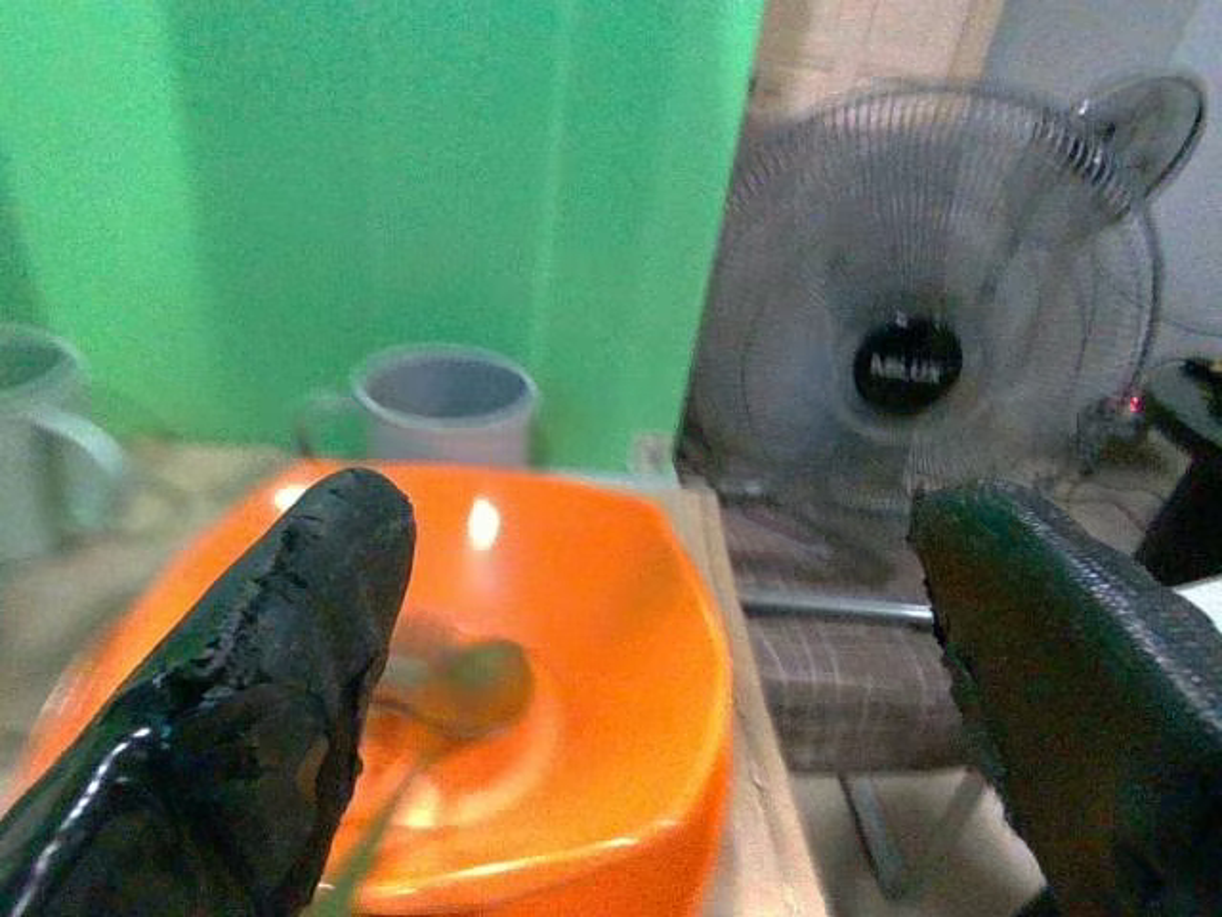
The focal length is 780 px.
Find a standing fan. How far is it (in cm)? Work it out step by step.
Position in the image: (936, 356)
Endpoints: (890, 516), (980, 87)
Apparent size = √((980 - 890)² + (516 - 87)²) = 438 px
Actual size ≈ 39.6 cm
Depth = focal length · actual size / apparent size = 780 · 39.6 / 438 = 70.5 cm
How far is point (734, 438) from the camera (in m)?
0.749
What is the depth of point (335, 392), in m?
0.395
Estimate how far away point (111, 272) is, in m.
0.361
